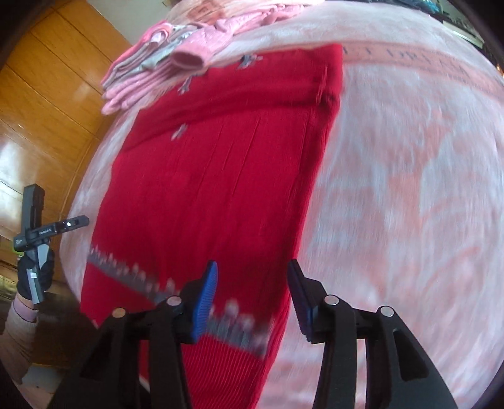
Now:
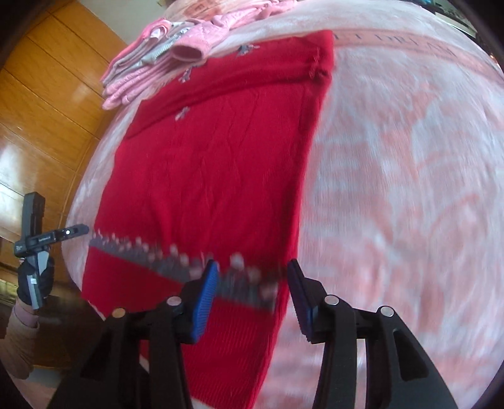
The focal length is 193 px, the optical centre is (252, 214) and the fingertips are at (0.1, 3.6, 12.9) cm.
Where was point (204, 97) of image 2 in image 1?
[203, 115]
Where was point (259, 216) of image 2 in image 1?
[254, 265]
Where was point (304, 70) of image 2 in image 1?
[310, 92]
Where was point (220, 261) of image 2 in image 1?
[216, 304]
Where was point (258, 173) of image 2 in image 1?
[255, 216]
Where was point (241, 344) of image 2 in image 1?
[235, 380]
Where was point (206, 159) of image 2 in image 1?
[202, 190]
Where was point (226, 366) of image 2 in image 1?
[221, 395]
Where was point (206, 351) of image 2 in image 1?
[203, 381]
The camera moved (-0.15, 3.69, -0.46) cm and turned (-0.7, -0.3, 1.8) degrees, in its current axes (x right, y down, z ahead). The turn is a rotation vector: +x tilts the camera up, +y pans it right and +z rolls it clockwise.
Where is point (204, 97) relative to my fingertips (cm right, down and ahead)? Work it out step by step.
Same point in image 1: (203, 115)
Lens distortion: too large to triangulate
Depth ≈ 26.0 cm
Right of the camera ≈ -7.6 cm
Down from the camera ≈ -18.6 cm
From the fingertips = (right, down, depth) - fingertips = (-7.6, -18.6, 26.0) - (0.1, 3.6, 12.9) = (-7.7, -22.2, 13.1) cm
Between the fingers? no
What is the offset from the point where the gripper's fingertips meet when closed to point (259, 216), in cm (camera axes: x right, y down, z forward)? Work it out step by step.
Same point in image 1: (254, 265)
Lens distortion: small
With the camera's turn undone = (254, 265) rotated by (0.7, 0.3, -1.8) degrees = (257, 262)
Shift in y = 262 - 216 = 46 px
Pixels from centre = 262 - 214 = 48 px
Depth = (focal length · move down - pixels from centre · move ahead) / shift = (193 · 3.69 - 48 · (-0.46)) / 46 = (712.17 - (-22.08)) / 46 = 734.25 / 46 = 16.0 cm
Right of the camera = (x - centre x) · depth / focal length = (259 - 252) · 16.0 / 193 = 0.6 cm
Down from the camera = (y - centre y) · depth / focal length = (216 - 214) · 16.0 / 193 = 0.2 cm
From the fingertips = (right, down, depth) - fingertips = (0.6, 0.2, 16.0) - (0.1, 3.6, 12.9) = (0.5, -3.4, 3.1) cm
Between the fingers? no
